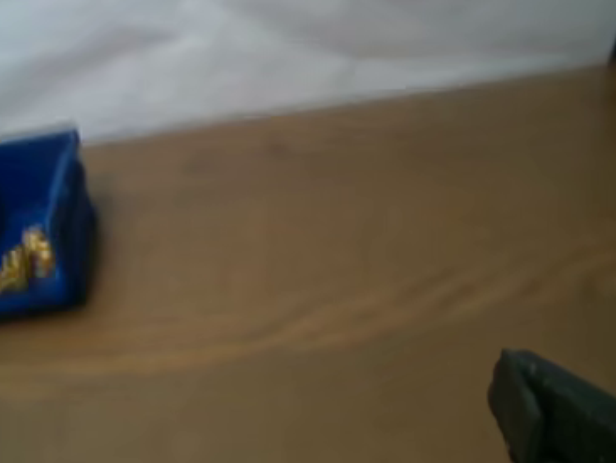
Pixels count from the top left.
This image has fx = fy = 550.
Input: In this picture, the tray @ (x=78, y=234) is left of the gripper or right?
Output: left
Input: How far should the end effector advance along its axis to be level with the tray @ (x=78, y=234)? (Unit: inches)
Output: 11.5
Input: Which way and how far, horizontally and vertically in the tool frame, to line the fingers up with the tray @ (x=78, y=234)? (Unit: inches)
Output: 5.3 to the left; 6.7 down
